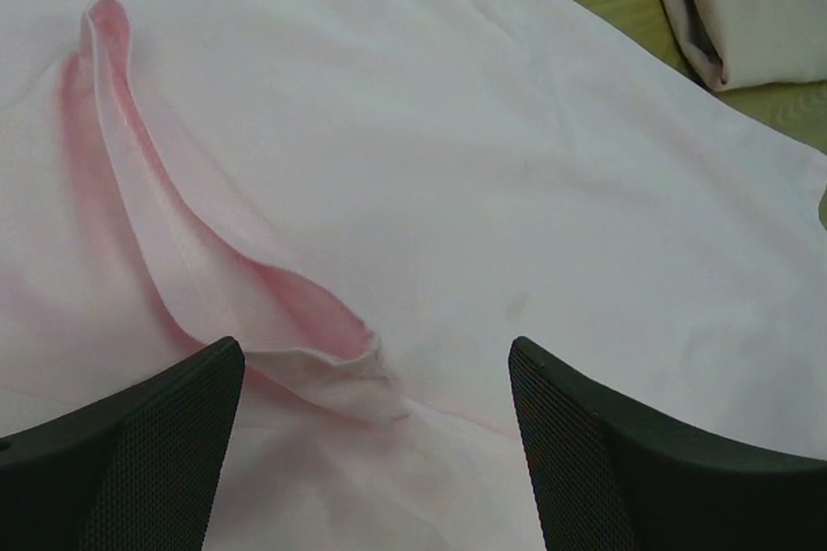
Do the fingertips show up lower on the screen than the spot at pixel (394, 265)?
Yes.
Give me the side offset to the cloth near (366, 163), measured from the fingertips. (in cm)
0.5 cm left.
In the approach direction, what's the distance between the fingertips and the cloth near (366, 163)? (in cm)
9.7 cm.
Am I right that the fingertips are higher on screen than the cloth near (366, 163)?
No.
